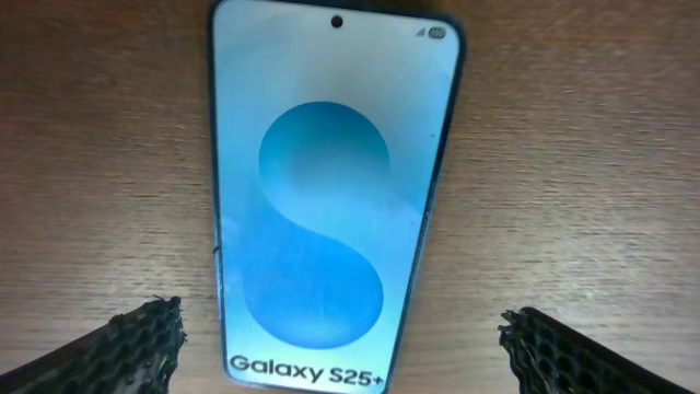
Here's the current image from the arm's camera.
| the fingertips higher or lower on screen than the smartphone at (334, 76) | lower |
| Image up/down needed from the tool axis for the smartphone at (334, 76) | up |
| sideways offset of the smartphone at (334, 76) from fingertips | 0.4 cm left |
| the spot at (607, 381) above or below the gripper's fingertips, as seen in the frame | below |
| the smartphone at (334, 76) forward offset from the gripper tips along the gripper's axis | 4.2 cm |
